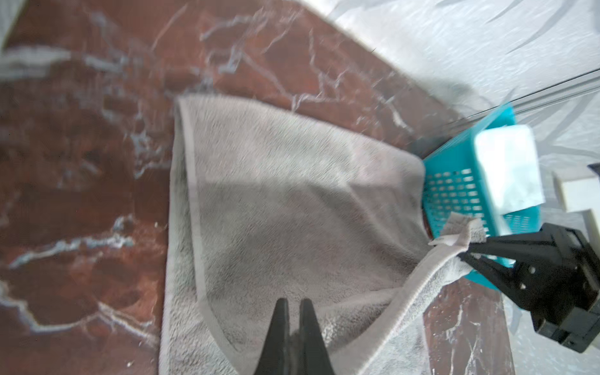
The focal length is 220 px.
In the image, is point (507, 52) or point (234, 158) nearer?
point (234, 158)

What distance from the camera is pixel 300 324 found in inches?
3.09

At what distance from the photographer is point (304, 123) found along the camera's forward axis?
0.24 metres

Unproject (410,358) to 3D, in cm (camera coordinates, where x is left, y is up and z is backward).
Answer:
(-15.4, -22.3, -30.4)

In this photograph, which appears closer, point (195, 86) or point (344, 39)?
point (195, 86)

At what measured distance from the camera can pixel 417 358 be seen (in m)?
0.31

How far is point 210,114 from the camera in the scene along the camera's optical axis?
0.611 ft

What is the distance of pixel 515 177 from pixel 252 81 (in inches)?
22.97

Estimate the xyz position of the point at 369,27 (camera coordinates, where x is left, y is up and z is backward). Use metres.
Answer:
(-0.120, 0.259, -0.380)

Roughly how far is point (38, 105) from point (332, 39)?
0.32 meters

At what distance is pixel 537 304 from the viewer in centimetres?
21.7

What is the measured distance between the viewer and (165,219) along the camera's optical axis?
16.4 centimetres

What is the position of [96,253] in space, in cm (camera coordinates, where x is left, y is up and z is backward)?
(13.2, -4.0, -13.9)

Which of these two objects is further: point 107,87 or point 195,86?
point 195,86

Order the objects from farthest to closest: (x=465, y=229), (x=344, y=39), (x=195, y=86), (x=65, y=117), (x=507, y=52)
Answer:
(x=507, y=52), (x=344, y=39), (x=465, y=229), (x=195, y=86), (x=65, y=117)

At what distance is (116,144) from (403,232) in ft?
1.13

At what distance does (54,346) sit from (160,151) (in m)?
0.13

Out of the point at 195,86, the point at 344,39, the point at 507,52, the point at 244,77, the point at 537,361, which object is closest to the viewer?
the point at 195,86

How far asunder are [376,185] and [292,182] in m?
0.14

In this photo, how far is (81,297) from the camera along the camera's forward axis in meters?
0.13

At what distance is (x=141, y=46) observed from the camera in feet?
0.57

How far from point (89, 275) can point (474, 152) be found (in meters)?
0.42

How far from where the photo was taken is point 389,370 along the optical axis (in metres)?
0.28
